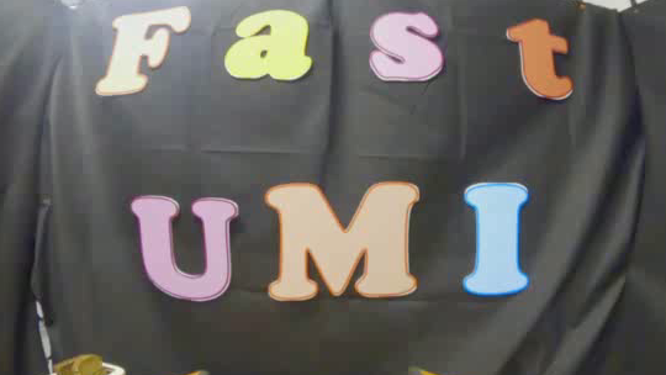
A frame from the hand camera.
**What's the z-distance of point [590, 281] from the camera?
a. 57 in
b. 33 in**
b

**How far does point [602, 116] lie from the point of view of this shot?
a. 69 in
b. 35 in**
b

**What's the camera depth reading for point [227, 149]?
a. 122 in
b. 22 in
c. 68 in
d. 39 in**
d

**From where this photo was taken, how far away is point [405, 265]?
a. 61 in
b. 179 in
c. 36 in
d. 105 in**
c

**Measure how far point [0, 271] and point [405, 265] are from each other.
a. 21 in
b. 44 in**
b

